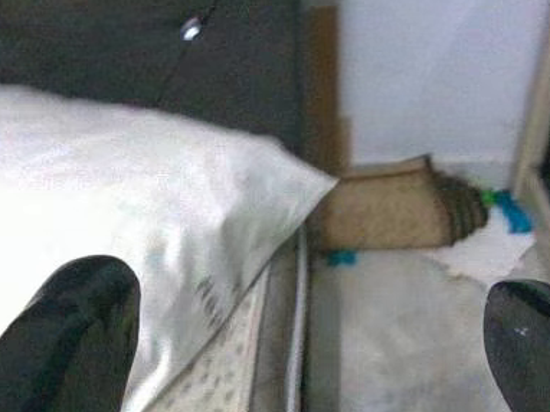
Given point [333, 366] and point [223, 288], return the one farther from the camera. point [333, 366]
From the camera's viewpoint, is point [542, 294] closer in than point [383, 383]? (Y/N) Y
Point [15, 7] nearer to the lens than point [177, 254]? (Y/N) N
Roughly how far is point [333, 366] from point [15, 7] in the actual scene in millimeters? 727
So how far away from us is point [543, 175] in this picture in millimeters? 1192
